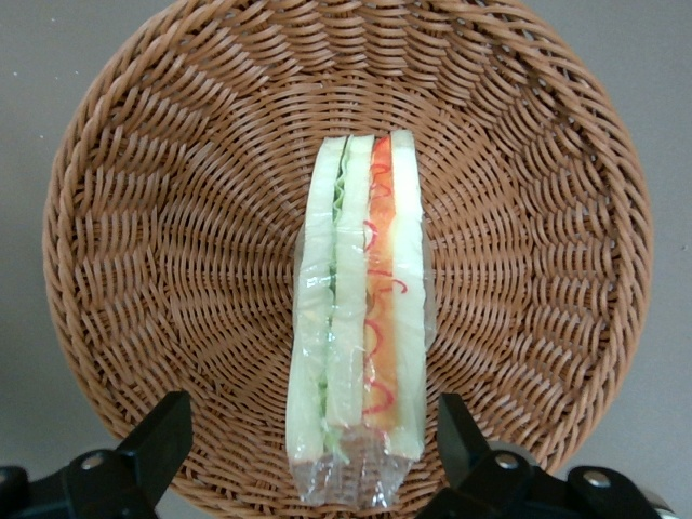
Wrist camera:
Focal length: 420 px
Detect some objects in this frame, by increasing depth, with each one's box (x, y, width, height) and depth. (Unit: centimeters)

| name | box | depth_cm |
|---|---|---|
| wrapped sandwich | [285, 130, 149, 377] | 13.8 |
| brown wicker basket | [44, 0, 608, 518] | 24.2 |

